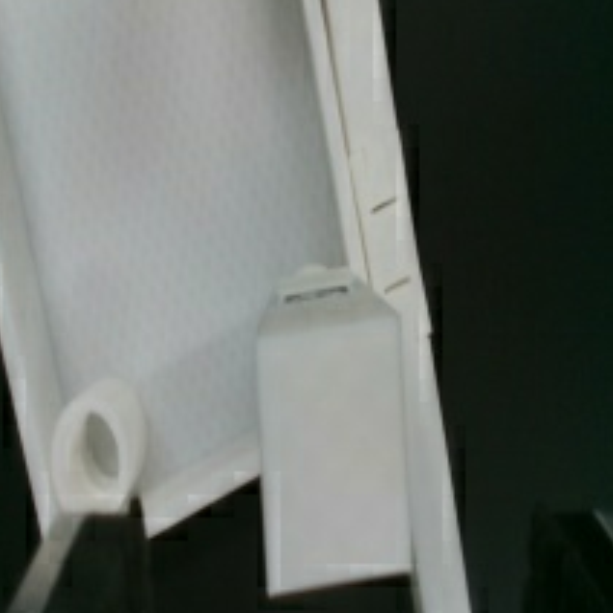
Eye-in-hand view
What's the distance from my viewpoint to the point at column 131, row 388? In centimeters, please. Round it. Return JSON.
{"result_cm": 22}
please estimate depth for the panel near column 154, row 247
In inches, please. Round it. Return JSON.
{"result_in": 9}
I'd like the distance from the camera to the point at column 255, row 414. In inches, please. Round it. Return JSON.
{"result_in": 9}
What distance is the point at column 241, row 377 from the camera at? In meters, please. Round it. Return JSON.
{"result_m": 0.22}
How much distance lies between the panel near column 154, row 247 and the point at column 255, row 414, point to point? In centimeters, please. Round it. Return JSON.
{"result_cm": 7}
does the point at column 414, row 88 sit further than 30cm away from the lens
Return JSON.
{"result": false}
